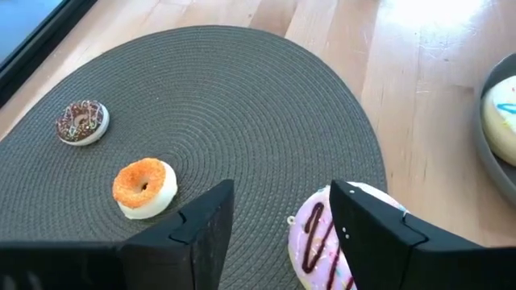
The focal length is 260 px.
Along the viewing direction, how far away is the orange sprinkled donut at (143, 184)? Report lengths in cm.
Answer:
21.0 cm
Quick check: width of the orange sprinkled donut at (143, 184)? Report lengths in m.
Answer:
0.048 m
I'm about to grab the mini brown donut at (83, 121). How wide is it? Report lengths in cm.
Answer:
5.2 cm
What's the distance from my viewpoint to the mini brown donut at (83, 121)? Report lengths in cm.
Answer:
25.3 cm
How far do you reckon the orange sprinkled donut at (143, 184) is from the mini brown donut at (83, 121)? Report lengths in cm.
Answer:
10.6 cm
